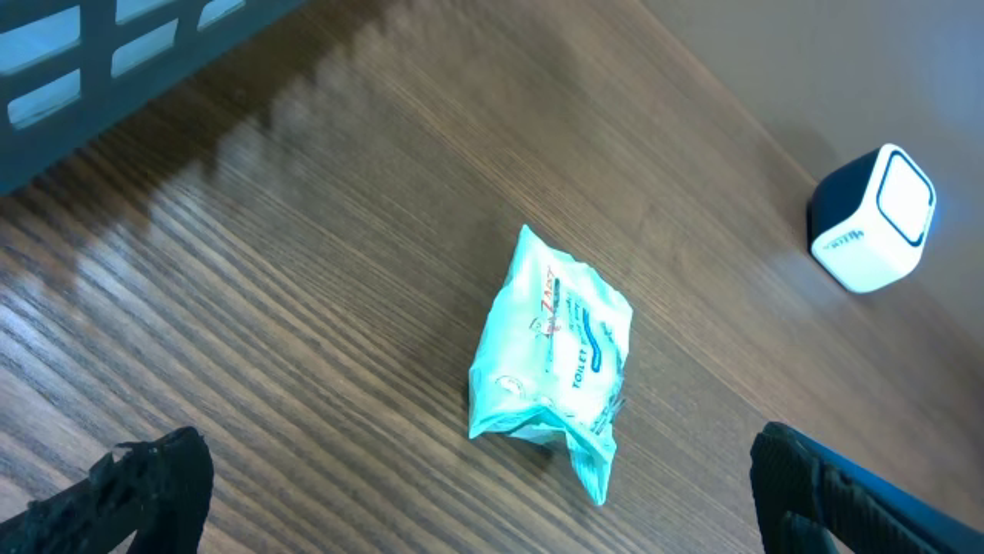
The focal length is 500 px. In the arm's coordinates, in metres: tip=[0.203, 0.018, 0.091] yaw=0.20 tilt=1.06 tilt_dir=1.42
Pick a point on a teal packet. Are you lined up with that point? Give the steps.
Teal packet: pixel (545, 374)
Spot straight below the gripper: (328, 498)
Gap right in the picture: about 0.074 m
Gap up in the picture: about 0.050 m
Picture right, in the arm's axes = (cos(yaw), sin(yaw)) = (cos(0.20), sin(0.20)) = (0.980, 0.199)
Picture up, in the arm's axes = (-sin(yaw), cos(yaw)) = (-0.199, 0.980)
Move = gap right * picture right + gap up * picture up = 0.074 * (0.980, 0.199) + 0.050 * (-0.199, 0.980) = (0.063, 0.064) m
Target = tip + move = (0.203, 0.018) + (0.063, 0.064) = (0.266, 0.082) m
Length of the move = sqrt(0.063^2 + 0.064^2) = 0.090 m
Lined up (within 0.02 m)? 0.090 >= 0.02, so no
